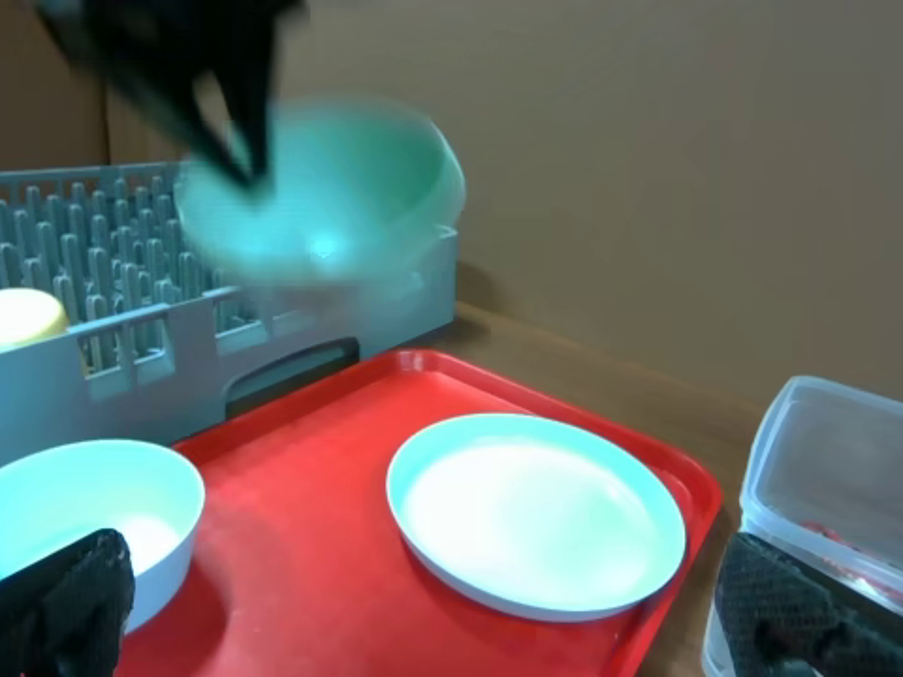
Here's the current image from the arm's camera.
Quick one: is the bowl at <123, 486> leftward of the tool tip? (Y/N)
Y

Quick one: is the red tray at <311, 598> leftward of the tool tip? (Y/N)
Y

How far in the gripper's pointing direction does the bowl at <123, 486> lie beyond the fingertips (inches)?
8

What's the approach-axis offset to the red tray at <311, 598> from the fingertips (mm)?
160

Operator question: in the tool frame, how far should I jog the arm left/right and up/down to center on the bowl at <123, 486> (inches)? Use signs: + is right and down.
(-7, 6)

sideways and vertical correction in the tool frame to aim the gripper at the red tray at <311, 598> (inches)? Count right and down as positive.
(-2, 7)

